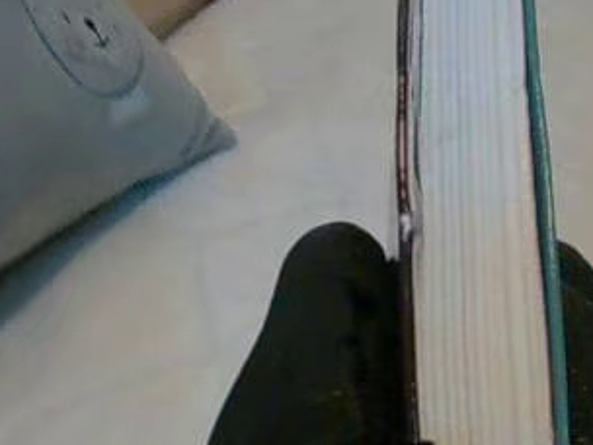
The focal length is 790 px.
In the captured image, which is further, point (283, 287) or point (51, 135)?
point (51, 135)

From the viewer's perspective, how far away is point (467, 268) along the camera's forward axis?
0.219 feet

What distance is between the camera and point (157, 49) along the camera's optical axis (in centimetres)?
46.1

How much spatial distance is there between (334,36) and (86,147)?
0.906ft

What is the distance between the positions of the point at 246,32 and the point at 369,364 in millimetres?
611

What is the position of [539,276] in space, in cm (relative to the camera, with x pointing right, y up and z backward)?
(2.0, -0.4, -6.4)

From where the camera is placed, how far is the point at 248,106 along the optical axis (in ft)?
1.81

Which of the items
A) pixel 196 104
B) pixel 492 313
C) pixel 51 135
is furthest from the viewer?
pixel 196 104

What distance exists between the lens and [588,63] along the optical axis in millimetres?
534

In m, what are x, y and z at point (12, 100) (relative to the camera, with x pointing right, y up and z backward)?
(-0.132, 0.057, -0.379)

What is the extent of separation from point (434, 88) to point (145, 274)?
36.3cm

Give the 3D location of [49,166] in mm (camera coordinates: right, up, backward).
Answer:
(-120, 27, -397)

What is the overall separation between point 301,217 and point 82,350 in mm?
133

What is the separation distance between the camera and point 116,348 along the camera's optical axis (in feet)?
1.26

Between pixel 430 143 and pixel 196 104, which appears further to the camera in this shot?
pixel 196 104

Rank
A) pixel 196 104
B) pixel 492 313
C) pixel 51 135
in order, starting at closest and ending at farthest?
1. pixel 492 313
2. pixel 51 135
3. pixel 196 104

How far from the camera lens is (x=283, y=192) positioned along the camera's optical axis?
0.47 meters

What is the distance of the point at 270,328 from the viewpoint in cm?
7.6

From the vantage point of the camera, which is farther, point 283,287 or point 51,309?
point 51,309

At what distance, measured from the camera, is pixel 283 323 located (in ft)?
0.24

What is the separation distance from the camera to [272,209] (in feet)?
1.49

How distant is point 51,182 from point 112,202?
80mm

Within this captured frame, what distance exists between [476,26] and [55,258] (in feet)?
1.31
